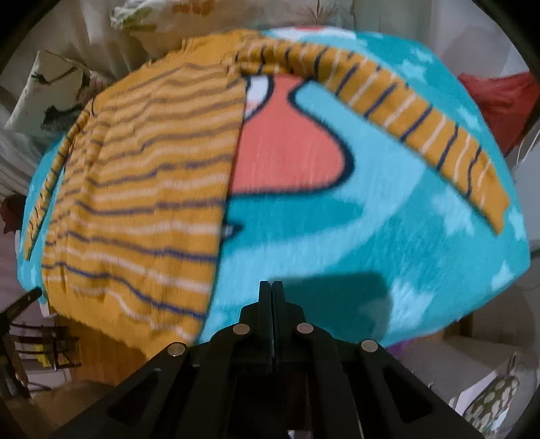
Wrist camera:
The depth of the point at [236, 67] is 8.2 inches.
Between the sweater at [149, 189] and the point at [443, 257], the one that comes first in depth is the point at [443, 257].
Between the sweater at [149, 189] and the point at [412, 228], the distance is 9.4 inches.
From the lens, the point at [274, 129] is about 7.2 inches away.
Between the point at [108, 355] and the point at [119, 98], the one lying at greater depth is the point at [119, 98].
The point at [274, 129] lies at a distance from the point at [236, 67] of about 5.1 inches.
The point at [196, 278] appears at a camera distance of 5.9 inches.
